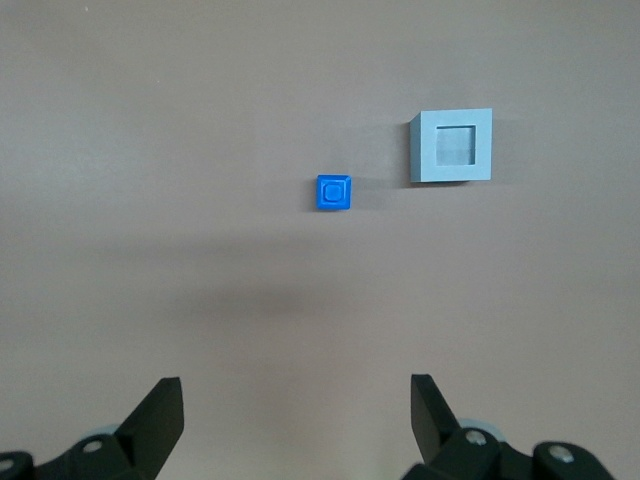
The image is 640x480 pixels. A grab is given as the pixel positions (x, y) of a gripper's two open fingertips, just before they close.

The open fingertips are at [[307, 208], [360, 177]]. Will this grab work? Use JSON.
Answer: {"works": true}

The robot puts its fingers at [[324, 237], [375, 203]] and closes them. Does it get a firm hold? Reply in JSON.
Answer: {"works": false, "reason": "misses"}

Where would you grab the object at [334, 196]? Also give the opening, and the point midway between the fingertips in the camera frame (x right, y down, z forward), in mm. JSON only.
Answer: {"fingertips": [[310, 192], [357, 192]], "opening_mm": 66, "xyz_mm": [13, -67, 540]}

